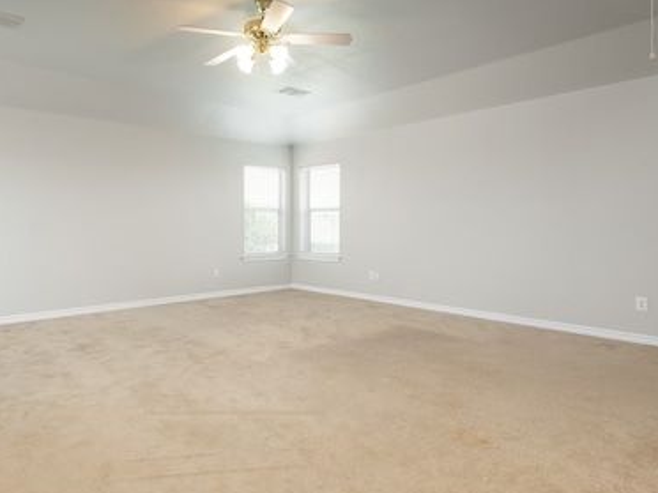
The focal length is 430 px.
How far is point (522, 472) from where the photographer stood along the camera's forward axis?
2144 millimetres

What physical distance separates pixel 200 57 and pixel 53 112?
2.08 metres

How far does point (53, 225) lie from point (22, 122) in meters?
1.21

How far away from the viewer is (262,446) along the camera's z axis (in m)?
2.15

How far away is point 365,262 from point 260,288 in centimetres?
176

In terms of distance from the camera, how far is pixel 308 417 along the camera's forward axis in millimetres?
2519

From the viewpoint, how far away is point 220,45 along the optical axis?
12.1ft

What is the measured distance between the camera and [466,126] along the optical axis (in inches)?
222

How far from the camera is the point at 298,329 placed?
15.1 ft

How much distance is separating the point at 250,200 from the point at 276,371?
417 cm

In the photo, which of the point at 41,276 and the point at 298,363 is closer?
the point at 298,363

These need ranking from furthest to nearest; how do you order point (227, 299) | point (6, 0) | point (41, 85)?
point (227, 299), point (41, 85), point (6, 0)

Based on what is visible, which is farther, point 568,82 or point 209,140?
point 209,140

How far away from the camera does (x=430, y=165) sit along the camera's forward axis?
5925 mm

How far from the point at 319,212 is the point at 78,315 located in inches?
158

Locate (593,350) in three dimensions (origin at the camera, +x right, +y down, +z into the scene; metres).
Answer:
(2.20, 0.89, 4.28)

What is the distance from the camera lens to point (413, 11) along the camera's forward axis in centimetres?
335

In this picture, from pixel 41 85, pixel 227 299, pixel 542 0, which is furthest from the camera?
pixel 227 299

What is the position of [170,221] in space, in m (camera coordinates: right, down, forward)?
(-2.27, -0.35, 5.77)

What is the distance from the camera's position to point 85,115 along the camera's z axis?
4741 mm

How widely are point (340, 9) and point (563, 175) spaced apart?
10.2 ft

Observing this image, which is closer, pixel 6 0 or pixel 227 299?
pixel 6 0

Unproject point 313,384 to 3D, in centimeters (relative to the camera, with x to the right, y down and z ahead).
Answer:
(-14, 95, 305)
